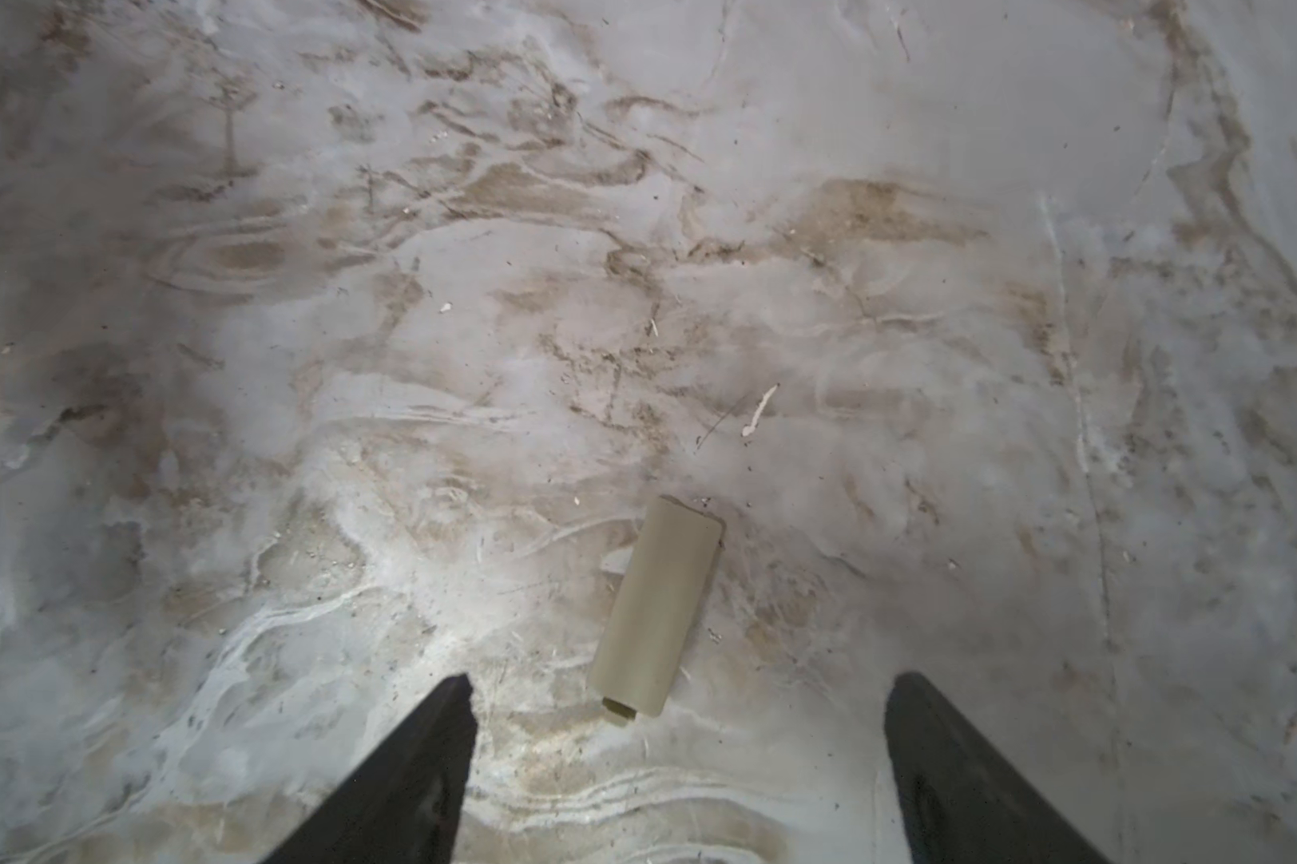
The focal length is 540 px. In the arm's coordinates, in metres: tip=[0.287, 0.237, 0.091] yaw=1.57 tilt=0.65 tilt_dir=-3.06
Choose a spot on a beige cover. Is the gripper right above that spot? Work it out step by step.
Beige cover: pixel (657, 608)
Going straight down, the gripper lands at: (690, 615)
Offset right in the picture ≈ -0.010 m
Offset up in the picture ≈ 0.002 m
Picture right, in the arm's axes = (cos(yaw), sin(yaw)) = (cos(1.57), sin(1.57)) = (0.001, 1.000)
Picture up, in the arm's axes = (-sin(yaw), cos(yaw)) = (-1.000, 0.001)
Move = offset right × picture right + offset up × picture up = -0.010 × (0.001, 1.000) + 0.002 × (-1.000, 0.001) = (-0.002, -0.010) m
Goal = tip + move = (0.287, 0.237) + (-0.002, -0.010) = (0.285, 0.227) m
Distance to move = √((-0.002)² + (-0.010)²) = 0.010 m
Lined up (within 0.02 m)? 0.010 < 0.02, so yes
